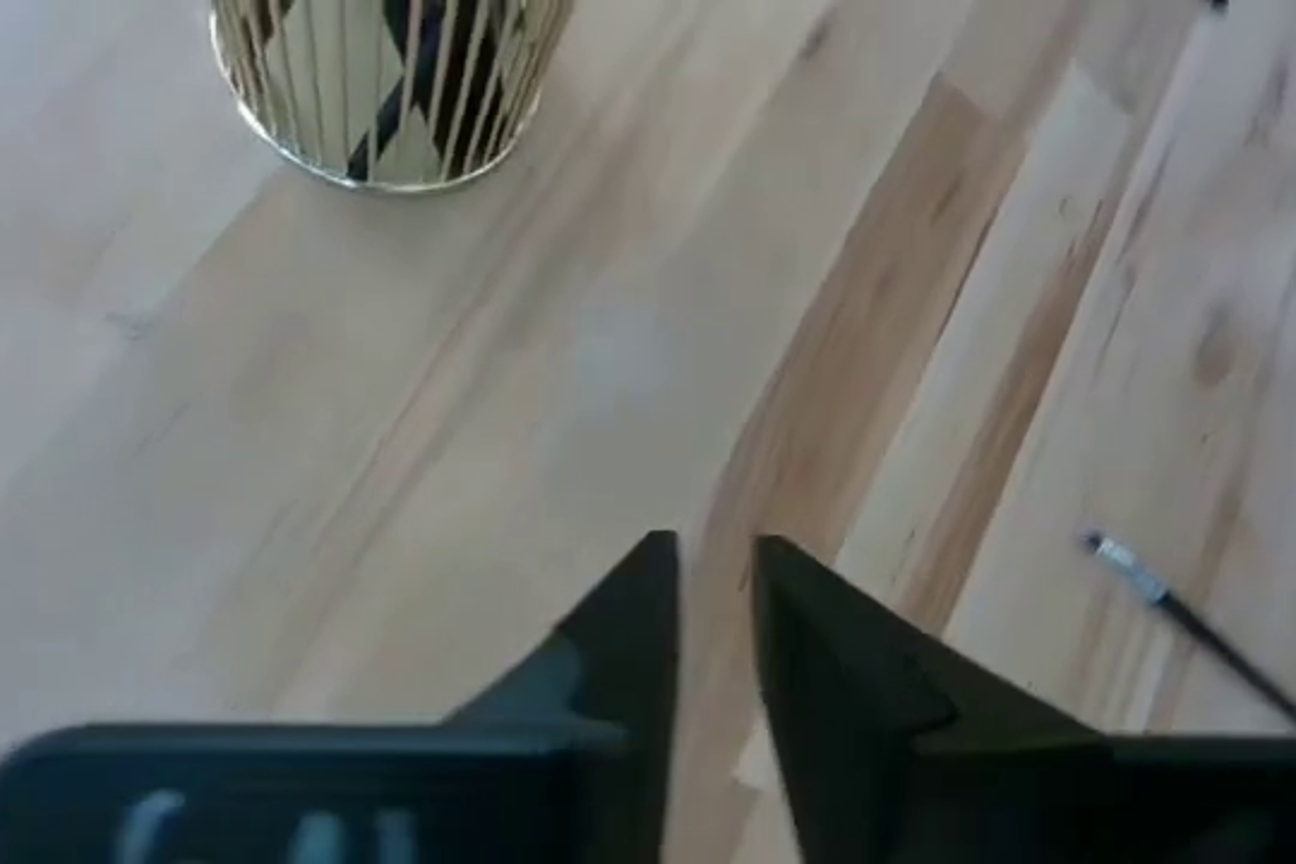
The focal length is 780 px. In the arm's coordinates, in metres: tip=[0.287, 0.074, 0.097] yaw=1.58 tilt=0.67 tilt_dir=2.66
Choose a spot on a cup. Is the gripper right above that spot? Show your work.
Cup: at (387, 87)
Spot straight below the gripper: (568, 598)
Error right in the picture ≈ -0.053 m
Error up in the picture ≈ 0.104 m
Picture right, in the arm's axes = (cos(yaw), sin(yaw)) = (cos(1.58), sin(1.58)) = (-0.009, 1.000)
Picture up, in the arm's axes = (-sin(yaw), cos(yaw)) = (-1.000, -0.009)
Move = error right × picture right + error up × picture up = -0.053 × (-0.009, 1.000) + 0.104 × (-1.000, -0.009) = (-0.104, -0.054) m
New position = tip + move = (0.287, 0.074) + (-0.104, -0.054) = (0.183, 0.020) m
Distance to move = √((-0.104)² + (-0.054)²) = 0.117 m
Lined up (within 0.02 m)? 0.117 ≥ 0.02, so no
